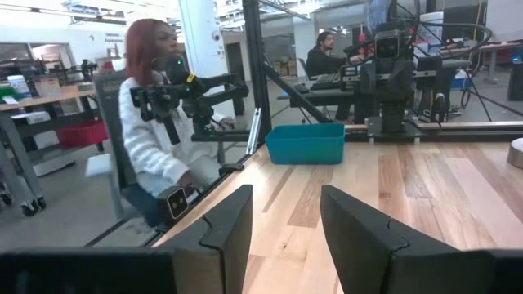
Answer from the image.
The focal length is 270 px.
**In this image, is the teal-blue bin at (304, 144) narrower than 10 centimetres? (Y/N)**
N

